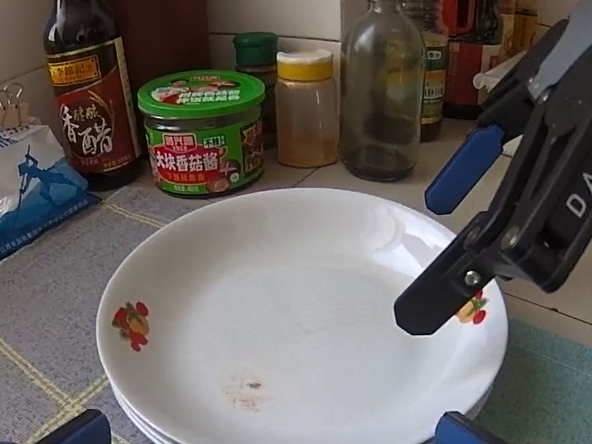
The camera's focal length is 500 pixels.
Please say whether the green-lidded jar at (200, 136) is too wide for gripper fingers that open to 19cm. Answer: Nope
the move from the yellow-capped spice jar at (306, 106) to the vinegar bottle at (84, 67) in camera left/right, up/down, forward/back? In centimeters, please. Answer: Left: 17.8cm, up: 2.3cm, back: 5.0cm
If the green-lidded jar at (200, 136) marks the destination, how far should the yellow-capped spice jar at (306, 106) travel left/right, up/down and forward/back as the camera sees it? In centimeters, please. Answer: Left: 8.2cm, down: 3.9cm, back: 4.0cm
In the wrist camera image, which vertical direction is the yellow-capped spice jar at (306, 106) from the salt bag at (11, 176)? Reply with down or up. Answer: Up
